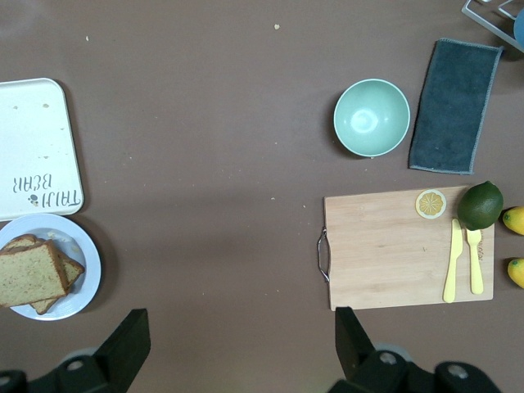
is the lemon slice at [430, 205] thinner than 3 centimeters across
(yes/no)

No

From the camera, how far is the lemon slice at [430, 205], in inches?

About 24.0 inches

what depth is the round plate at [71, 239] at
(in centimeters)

About 62.9 centimeters

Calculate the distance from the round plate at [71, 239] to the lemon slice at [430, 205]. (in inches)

About 28.0 inches

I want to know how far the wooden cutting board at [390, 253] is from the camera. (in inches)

About 24.7 inches

